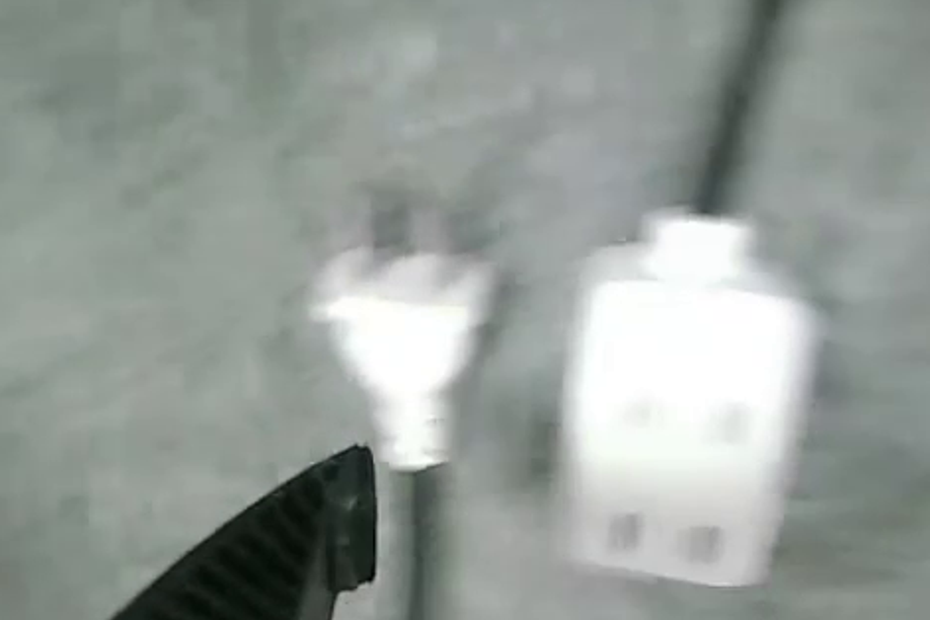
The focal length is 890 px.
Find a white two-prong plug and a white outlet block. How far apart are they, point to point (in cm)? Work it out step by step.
White two-prong plug: at (401, 330), depth ~ 14.5 cm
White outlet block: at (688, 401), depth ~ 14.4 cm
Offset across the image ~ 4.8 cm
Depth offset = 14.5 - 14.4 = 0.1 cm
Distance = sqrt(offset across the image**2 + depth offset**2) = sqrt(4.8**2 + 0.1**2) = 4.8 cm
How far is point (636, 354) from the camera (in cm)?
14.1
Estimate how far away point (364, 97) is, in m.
0.127
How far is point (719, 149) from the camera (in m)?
0.122
